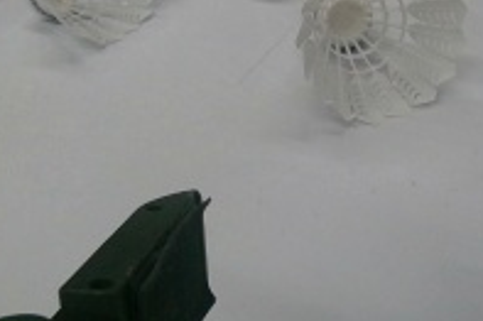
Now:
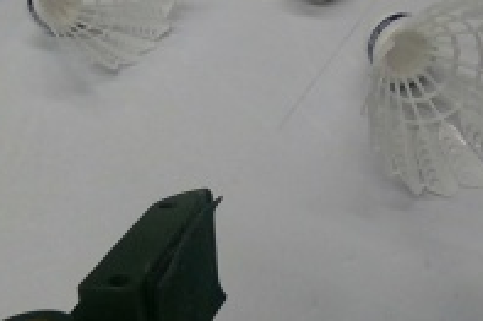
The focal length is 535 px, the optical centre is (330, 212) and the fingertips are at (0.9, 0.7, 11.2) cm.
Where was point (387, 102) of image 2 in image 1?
[326, 54]
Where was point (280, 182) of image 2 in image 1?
[238, 121]
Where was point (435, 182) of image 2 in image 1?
[364, 114]
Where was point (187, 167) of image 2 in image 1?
[160, 113]
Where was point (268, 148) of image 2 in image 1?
[229, 97]
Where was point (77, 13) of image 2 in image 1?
[71, 2]
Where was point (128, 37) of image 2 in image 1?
[115, 21]
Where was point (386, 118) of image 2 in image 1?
[324, 65]
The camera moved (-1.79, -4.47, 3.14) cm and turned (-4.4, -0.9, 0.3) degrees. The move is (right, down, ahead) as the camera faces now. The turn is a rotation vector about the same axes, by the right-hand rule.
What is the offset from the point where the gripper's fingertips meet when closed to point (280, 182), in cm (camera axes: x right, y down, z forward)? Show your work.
Match in image 1: (238, 121)
Lens distortion: small
Without the rotation = (238, 121) rotated by (4.4, 0.9, -0.3) degrees = (245, 79)
Shift in y = 79 - 182 = -103 px
Pixels from centre = 79 - 212 = -133 px
Depth = (focal length × move down - pixels from centre × move ahead) / shift = (535 × (-4.47) - (-133) × 3.14) / (-103) = (-2391.45 - (-417.62)) / (-103) = -1973.83 / (-103) = 19.2 cm
Right of the camera = (x - centre x) × depth / focal length = (280 - 330) × 19.2 / 535 = -1.8 cm
Down from the camera = (y - centre y) × depth / focal length = (182 - 212) × 19.2 / 535 = -1.1 cm
From the fingertips = (right, down, depth) - fingertips = (-1.8, -1.1, 19.2) - (0.9, 0.7, 11.2) = (-2.7, -1.8, 8.0) cm
Would closing now pinch that exact spot? no
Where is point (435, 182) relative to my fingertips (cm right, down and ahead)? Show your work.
Match in image 1: (364, 114)
Lens distortion: small
Without the rotation = (364, 114) rotated by (4.4, 0.9, -0.3) degrees = (372, 71)
Shift in y = 71 - 182 = -111 px
Pixels from centre = 71 - 212 = -141 px
Depth = (focal length × move down - pixels from centre × move ahead) / shift = (535 × (-4.47) - (-141) × 3.14) / (-111) = (-2391.45 - (-442.74)) / (-111) = -1948.71 / (-111) = 17.6 cm
Right of the camera = (x - centre x) × depth / focal length = (435 - 330) × 17.6 / 535 = 3.5 cm
Down from the camera = (y - centre y) × depth / focal length = (182 - 212) × 17.6 / 535 = -1.0 cm
From the fingertips = (right, down, depth) - fingertips = (3.5, -1.0, 17.6) - (0.9, 0.7, 11.2) = (2.6, -1.7, 6.4) cm
Would closing now pinch that exact spot? no
